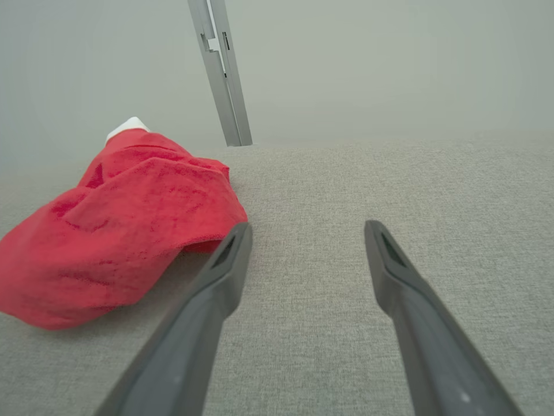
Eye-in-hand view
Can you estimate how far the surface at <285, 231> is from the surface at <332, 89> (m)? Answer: around 0.517 meters
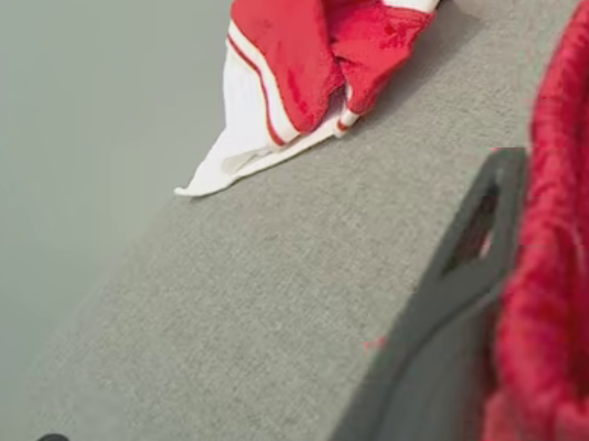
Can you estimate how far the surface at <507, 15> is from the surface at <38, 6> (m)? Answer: around 0.566 meters
